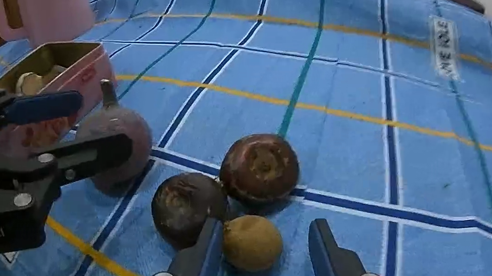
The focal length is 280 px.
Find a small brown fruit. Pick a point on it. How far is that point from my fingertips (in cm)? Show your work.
Where the fingertips would meet: pixel (266, 231), depth ≈ 12.9 cm
Small brown fruit: pixel (252, 242), depth ≈ 11.6 cm
Ahead = object depth - fingertip depth = 11.6 - 12.9 = -1.3 cm
Right of the fingertips ≈ -0.6 cm
Down from the fingertips ≈ 0.2 cm
Straight-line distance = √(ahead² + right² + down²) = √((-1.3)² + (-0.6)² + 0.2²) = 1.4 cm
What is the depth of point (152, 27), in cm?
35.7
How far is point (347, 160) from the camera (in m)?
0.171
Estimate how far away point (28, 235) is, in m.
0.071
